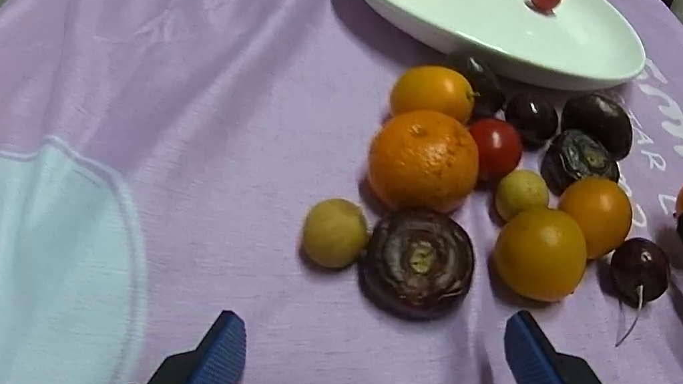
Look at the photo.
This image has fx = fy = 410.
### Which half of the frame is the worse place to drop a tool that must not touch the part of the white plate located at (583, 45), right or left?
Right.

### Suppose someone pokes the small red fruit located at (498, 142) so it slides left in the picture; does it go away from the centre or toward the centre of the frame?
Toward the centre.

